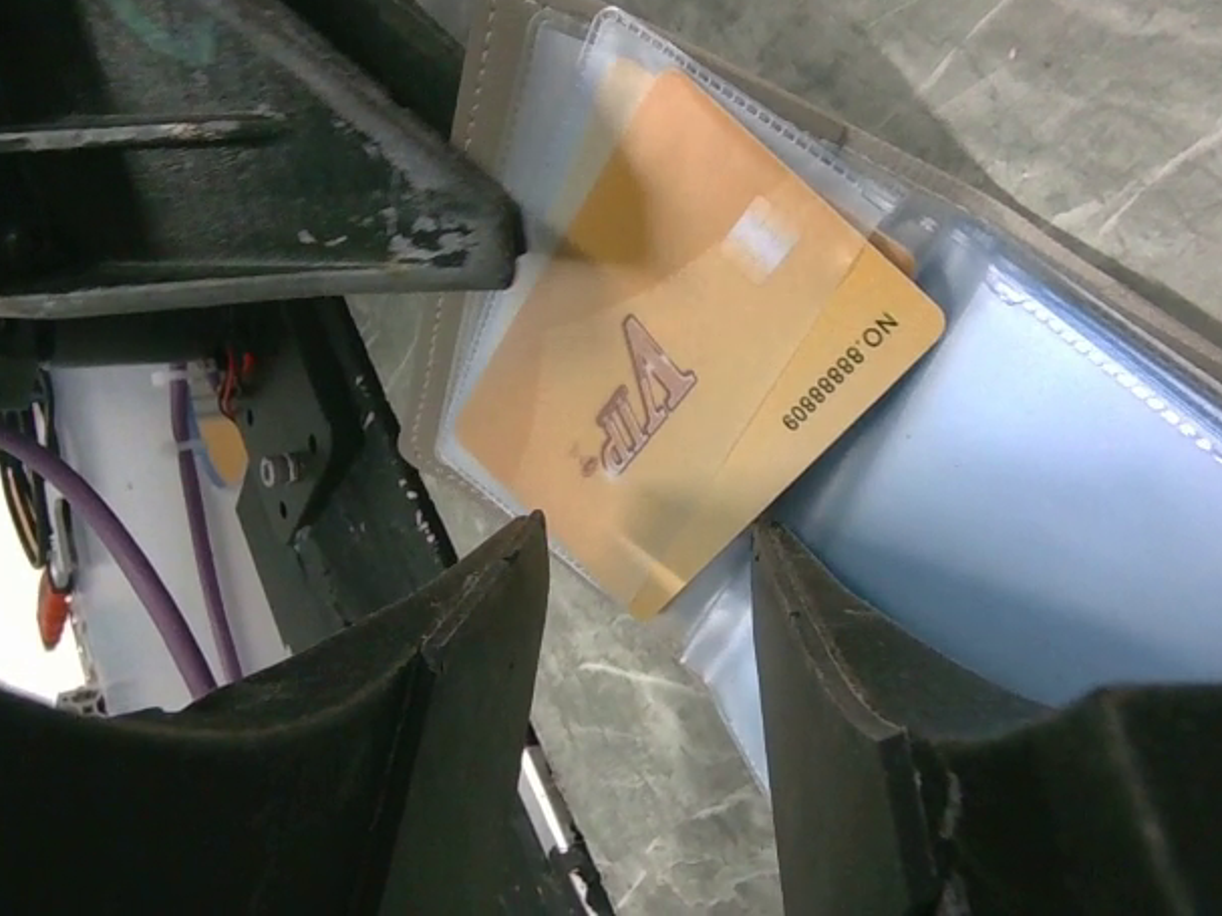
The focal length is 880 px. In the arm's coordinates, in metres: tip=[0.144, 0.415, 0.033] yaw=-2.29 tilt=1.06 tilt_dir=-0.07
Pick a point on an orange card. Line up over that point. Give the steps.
Orange card: at (675, 355)
Spot straight below the gripper: (667, 534)
Offset right in the picture ≈ 0.008 m
Offset up in the picture ≈ 0.031 m
Picture right, in the arm's axes = (cos(yaw), sin(yaw)) = (cos(-2.29), sin(-2.29)) = (-0.659, -0.752)
Picture up, in the arm's axes = (-sin(yaw), cos(yaw)) = (0.752, -0.659)
Move = offset right × picture right + offset up × picture up = 0.008 × (-0.659, -0.752) + 0.031 × (0.752, -0.659) = (0.018, -0.026) m
New position = tip + move = (0.144, 0.415) + (0.018, -0.026) = (0.162, 0.389) m
Distance to move = √(0.018² + (-0.026)²) = 0.032 m
Lined up already (within 0.02 m)? 0.032 ≥ 0.02, so no
